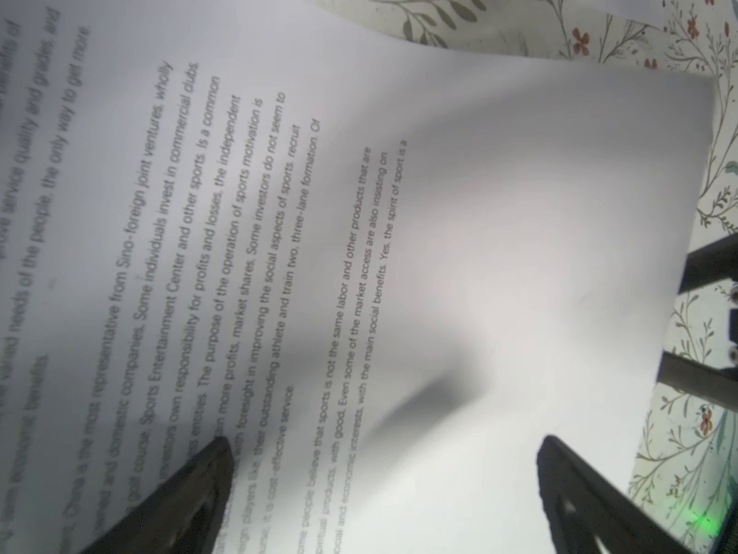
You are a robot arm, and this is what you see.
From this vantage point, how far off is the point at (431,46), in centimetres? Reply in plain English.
The camera is 12.5 centimeters from the point at (431,46).
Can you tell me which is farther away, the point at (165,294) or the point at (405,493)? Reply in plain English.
Looks like the point at (405,493).
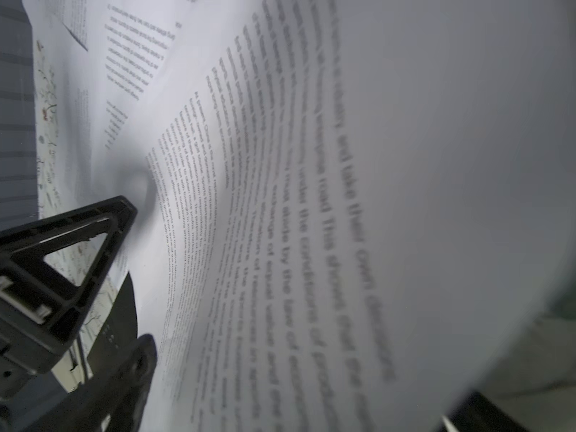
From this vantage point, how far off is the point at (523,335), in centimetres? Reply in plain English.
The camera is 7.6 centimeters from the point at (523,335).
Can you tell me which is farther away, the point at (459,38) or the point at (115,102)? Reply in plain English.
Looks like the point at (115,102).
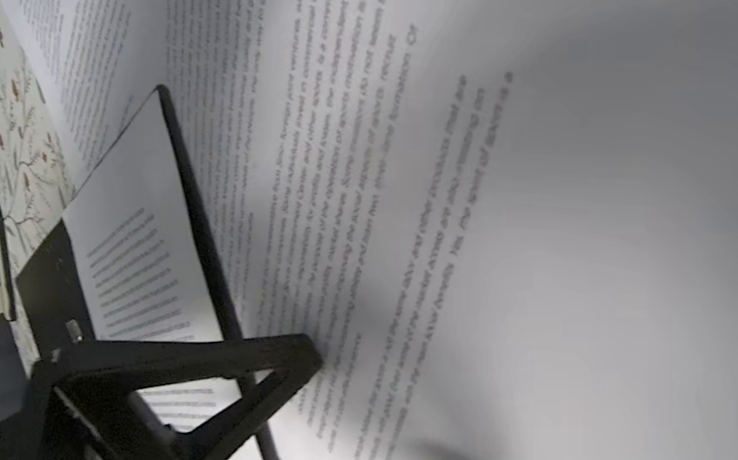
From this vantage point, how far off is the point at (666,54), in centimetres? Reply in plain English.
The camera is 10.0 centimeters from the point at (666,54).
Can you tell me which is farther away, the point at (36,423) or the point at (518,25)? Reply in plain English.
Looks like the point at (36,423).
